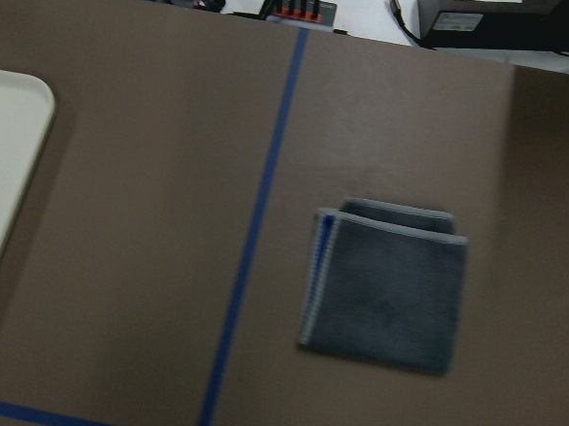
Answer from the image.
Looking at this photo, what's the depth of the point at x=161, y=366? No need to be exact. 14 inches
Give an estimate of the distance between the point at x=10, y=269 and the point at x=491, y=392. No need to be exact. 16 inches
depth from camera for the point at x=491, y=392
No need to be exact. 14 inches
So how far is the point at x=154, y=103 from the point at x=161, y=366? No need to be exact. 9 inches
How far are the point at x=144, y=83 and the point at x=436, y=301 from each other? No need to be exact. 13 inches
